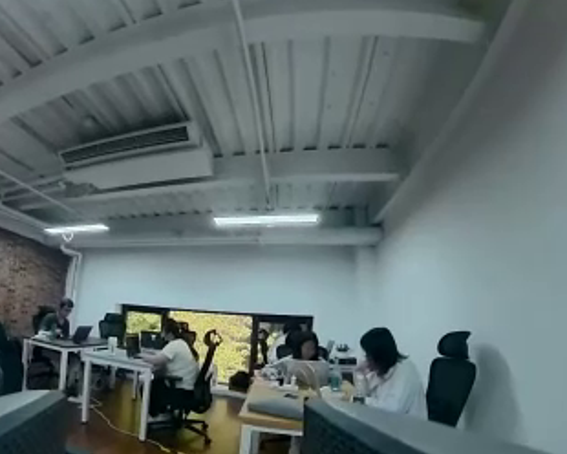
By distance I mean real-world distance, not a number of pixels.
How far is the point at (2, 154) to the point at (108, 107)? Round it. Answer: About 175 cm
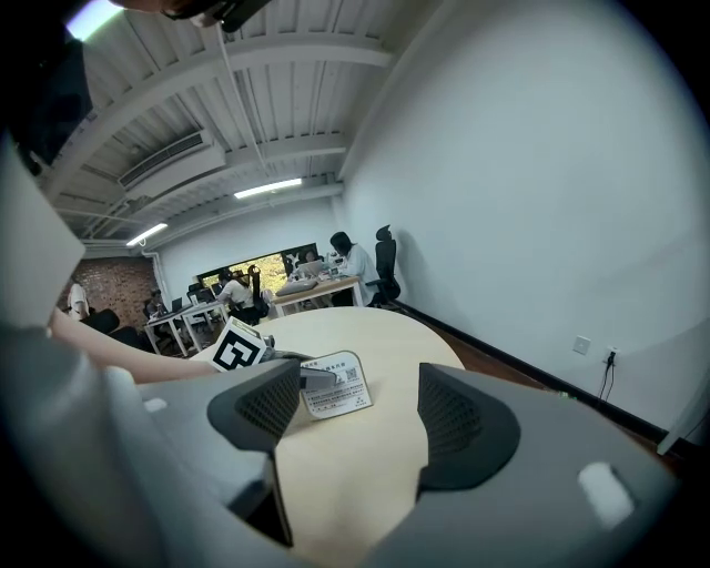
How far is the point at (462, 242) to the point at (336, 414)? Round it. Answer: About 134 cm
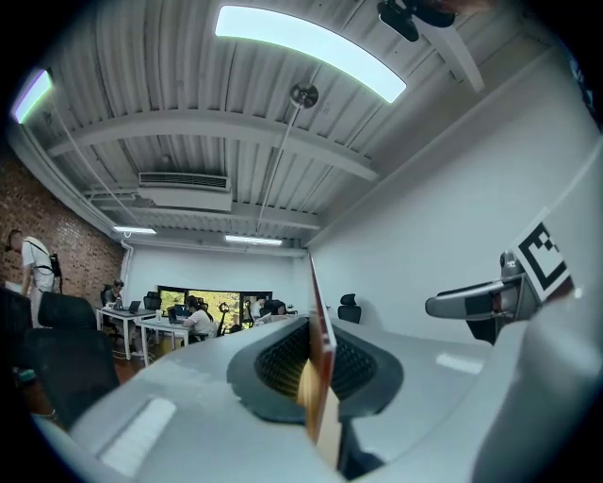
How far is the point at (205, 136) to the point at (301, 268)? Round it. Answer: About 364 cm
